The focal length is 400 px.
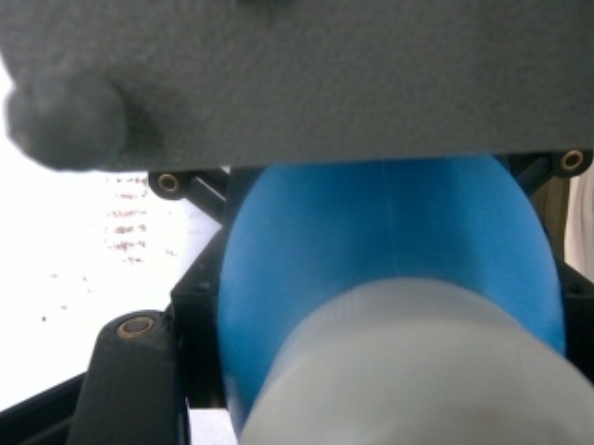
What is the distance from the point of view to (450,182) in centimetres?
7.8

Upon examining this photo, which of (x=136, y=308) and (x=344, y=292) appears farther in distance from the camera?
(x=136, y=308)

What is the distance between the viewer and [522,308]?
73 millimetres

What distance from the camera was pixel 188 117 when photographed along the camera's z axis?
0.051m

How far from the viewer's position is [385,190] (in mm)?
77

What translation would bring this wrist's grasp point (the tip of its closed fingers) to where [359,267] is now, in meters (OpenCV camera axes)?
(-0.007, 0.001, -0.040)

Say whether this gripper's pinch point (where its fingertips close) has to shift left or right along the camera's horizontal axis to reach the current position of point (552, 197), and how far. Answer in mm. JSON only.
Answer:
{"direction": "right", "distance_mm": 219}

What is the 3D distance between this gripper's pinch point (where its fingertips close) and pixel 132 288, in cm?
22.8

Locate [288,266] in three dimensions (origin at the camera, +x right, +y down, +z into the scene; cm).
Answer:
(-0.1, 0.8, 7.8)

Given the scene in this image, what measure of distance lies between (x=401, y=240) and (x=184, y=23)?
0.049m

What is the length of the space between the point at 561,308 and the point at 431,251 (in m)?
0.035

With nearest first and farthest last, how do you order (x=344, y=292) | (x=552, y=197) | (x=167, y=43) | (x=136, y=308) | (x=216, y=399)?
(x=167, y=43)
(x=344, y=292)
(x=216, y=399)
(x=136, y=308)
(x=552, y=197)

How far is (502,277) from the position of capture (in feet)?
0.241

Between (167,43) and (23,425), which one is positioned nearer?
(167,43)

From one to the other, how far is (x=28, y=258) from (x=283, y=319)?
0.950 feet

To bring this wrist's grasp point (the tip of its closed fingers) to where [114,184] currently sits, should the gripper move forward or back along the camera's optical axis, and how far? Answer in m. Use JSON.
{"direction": "forward", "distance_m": 0.177}

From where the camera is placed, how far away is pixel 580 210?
1.065ft

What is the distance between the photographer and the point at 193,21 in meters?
0.045

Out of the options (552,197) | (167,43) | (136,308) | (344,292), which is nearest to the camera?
(167,43)

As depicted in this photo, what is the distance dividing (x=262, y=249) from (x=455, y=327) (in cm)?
4.0

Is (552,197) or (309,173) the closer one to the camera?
(309,173)

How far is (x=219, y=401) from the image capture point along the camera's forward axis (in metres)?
0.093

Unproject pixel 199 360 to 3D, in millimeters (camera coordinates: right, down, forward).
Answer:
(-22, 31, 91)

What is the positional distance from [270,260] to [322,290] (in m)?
0.013

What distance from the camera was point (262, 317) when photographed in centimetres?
7.8

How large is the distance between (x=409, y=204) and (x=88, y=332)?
0.953 feet

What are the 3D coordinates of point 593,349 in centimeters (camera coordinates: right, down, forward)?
(6.4, 2.7, 8.1)
